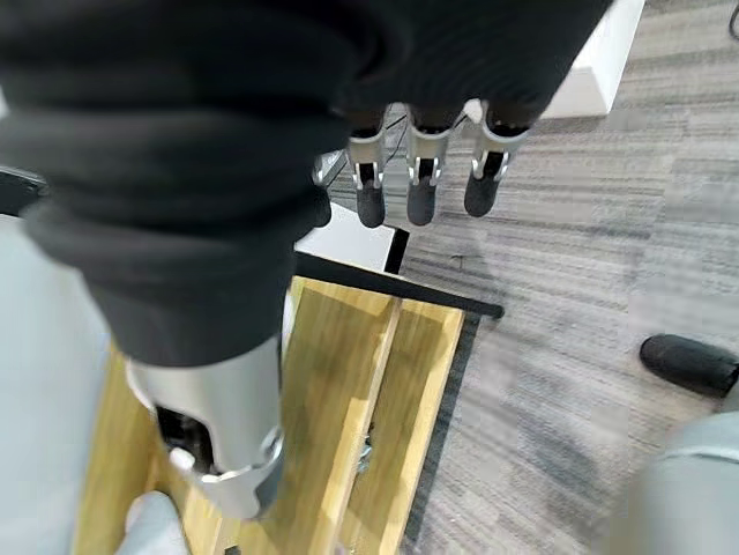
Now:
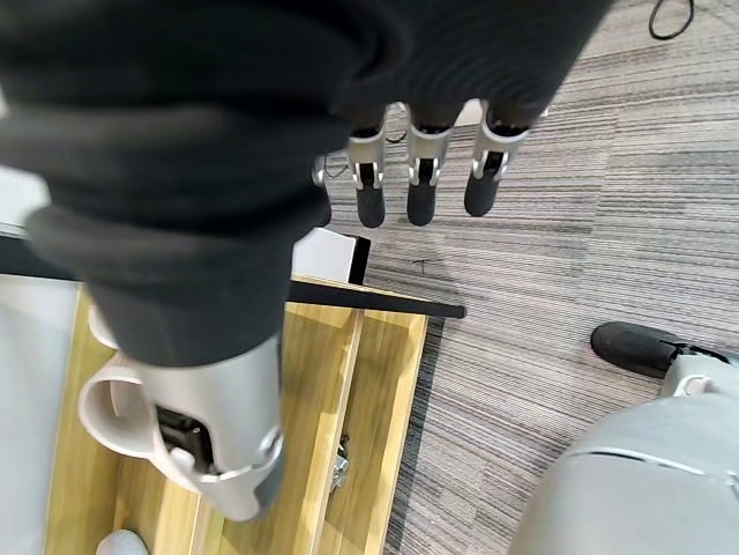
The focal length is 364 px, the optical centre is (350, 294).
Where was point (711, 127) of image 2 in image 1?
out of view
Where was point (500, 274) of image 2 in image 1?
[544, 275]
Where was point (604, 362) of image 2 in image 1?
[653, 376]
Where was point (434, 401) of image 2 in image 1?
[463, 400]
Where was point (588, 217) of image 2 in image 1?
[647, 223]
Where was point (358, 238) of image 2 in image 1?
[397, 230]
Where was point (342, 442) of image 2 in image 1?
[369, 429]
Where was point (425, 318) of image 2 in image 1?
[461, 314]
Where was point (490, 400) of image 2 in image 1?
[523, 404]
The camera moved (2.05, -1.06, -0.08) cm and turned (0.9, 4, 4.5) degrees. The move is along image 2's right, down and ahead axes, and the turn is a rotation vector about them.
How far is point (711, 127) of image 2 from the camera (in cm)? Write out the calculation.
In image 1: out of view, so can't triangulate
Depth by eye ≈ 51.1 cm
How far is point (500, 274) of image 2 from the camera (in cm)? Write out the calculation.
In image 1: (544, 275)
Lens distortion: small
With the camera's turn undone = (544, 275) rotated by (-0.9, -4, -4.5) degrees = (511, 268)
Disparity in x = 511 − 500 = 11 px
Pixels from centre = 511 − 350 = 161 px
Depth = (focal length × move right − pixels from centre × move ahead) / disparity = (364 × 2.05 − 161 × (-0.08)) / 11 = (746.2 − (-12.88)) / 11 = 759.08 / 11 = 69.0 cm
